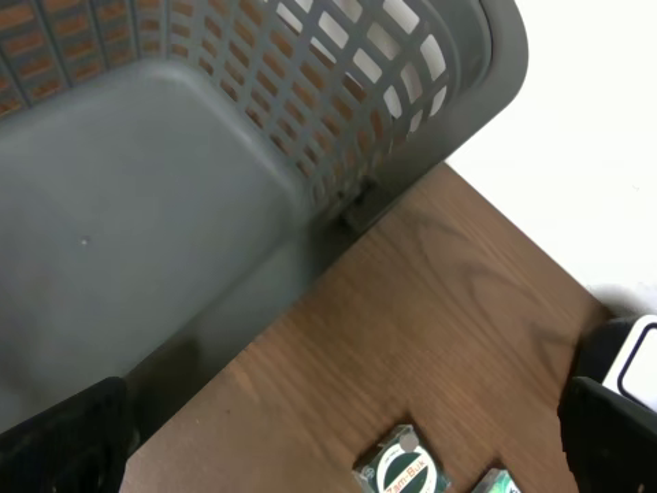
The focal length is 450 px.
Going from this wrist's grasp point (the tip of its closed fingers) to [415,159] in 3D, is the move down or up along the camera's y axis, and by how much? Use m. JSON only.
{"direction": "up", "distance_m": 0.067}

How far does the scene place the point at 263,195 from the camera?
0.416m

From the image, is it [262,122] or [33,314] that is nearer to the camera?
[33,314]

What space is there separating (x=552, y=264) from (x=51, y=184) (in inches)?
21.17

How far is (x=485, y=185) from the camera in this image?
1.777ft

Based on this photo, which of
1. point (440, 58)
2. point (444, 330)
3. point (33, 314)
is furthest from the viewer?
point (444, 330)

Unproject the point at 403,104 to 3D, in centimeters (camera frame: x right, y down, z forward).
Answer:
(4.9, -9.3, 29.1)

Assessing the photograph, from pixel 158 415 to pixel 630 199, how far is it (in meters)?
0.479

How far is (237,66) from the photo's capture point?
15.16 inches

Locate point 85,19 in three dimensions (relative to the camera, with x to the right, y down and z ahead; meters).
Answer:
(-0.177, -0.165, 0.327)

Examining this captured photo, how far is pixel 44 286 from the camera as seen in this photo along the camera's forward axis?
33.5 centimetres

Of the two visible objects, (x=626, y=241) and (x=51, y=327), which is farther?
(x=626, y=241)

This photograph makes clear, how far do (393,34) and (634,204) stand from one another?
328mm

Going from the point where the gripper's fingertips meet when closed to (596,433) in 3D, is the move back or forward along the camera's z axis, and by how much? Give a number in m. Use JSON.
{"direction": "back", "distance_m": 0.017}

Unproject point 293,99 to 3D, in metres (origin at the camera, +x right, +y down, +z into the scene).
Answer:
(-0.028, -0.121, 0.365)

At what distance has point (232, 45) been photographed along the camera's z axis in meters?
0.373

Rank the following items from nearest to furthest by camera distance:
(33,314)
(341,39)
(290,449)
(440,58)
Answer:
(440,58) → (341,39) → (33,314) → (290,449)

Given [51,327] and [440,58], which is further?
[51,327]

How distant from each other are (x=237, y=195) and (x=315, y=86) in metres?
0.124

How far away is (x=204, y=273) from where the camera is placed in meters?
0.379

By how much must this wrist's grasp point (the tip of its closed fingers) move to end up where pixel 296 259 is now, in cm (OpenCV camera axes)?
(-1.2, -3.0, 4.8)

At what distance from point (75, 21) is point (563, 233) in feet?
1.709

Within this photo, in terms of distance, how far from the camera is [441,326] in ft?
1.539

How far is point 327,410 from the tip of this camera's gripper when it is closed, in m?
0.331

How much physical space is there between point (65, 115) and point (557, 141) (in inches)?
17.98

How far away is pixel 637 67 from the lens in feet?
1.156

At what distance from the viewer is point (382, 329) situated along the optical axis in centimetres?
44.7
